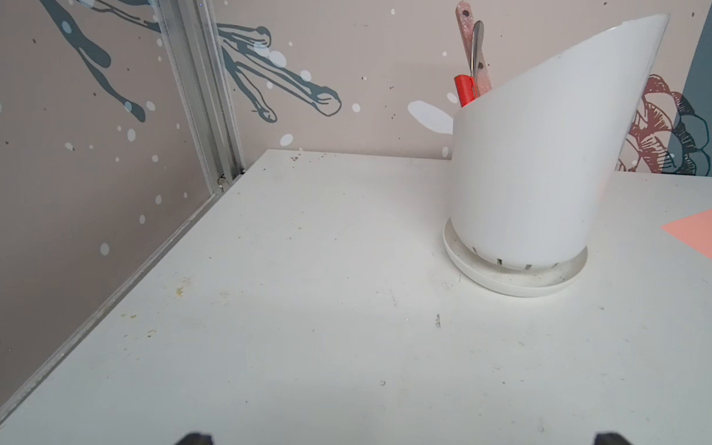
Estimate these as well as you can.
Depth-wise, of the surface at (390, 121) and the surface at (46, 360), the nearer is the surface at (46, 360).
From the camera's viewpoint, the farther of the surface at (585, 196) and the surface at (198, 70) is the surface at (198, 70).
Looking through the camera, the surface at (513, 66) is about 0.426m away.
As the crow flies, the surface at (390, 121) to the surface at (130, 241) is 0.305m.
